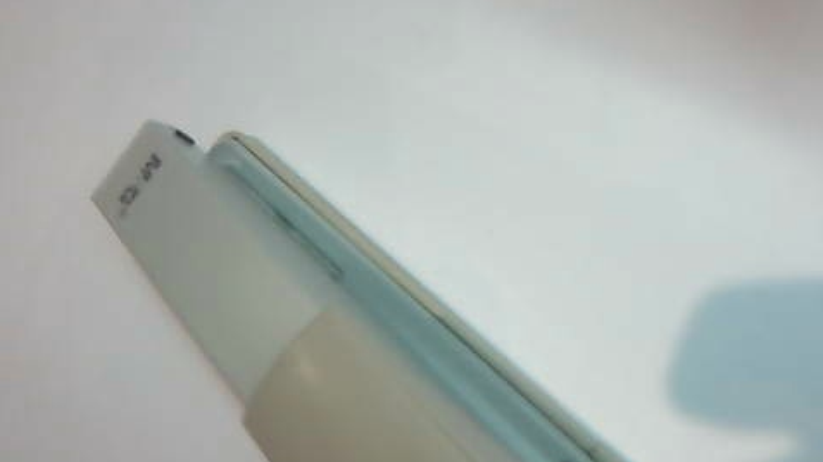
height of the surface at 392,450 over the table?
It's 43 millimeters up.
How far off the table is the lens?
It's 145 millimeters up.
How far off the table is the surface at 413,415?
It's 42 millimeters up.
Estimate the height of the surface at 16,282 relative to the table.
Its height is 0 millimeters.
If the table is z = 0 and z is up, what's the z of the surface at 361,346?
It's 39 millimeters up.
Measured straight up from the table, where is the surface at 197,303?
Its height is 30 millimeters.
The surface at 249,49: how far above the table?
Its height is 0 millimeters.
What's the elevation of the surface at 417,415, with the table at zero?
Its height is 42 millimeters.
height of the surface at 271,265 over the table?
Its height is 34 millimeters.
